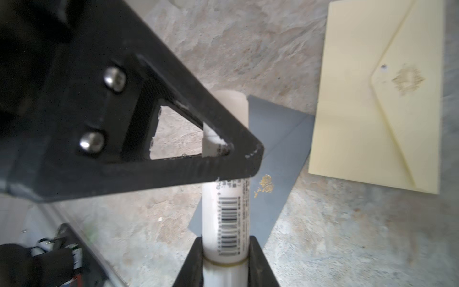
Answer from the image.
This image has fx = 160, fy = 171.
Prompt: Closer to the TCP: the glue stick @ [225, 216] or the cream envelope @ [360, 112]? Answer in a sentence.
Response: Go with the glue stick.

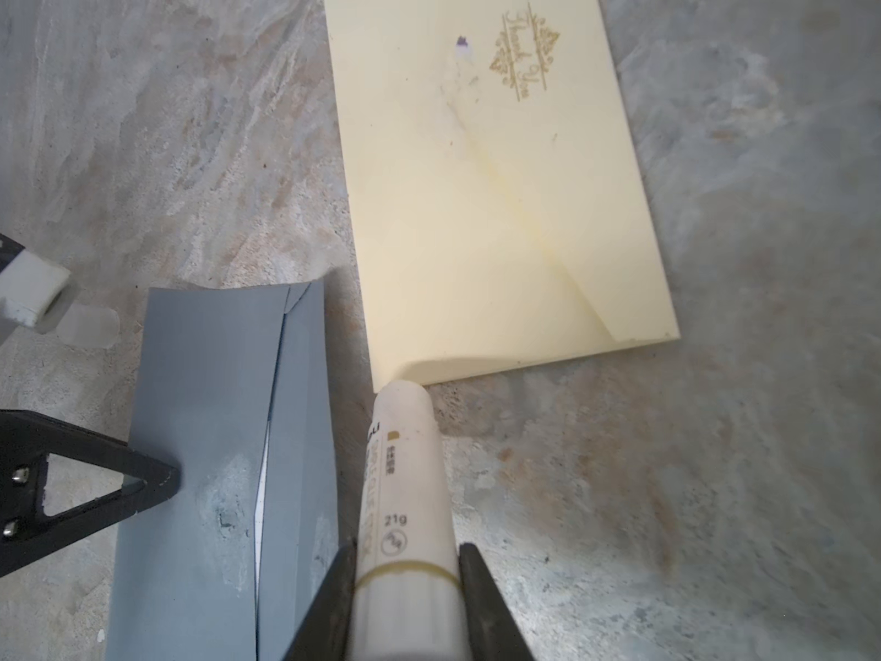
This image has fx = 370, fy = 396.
Prompt: Closer to the TCP: the white glue stick @ [404, 458] or the cream paper @ [495, 200]? Answer in a sentence.
Response: Go with the white glue stick.

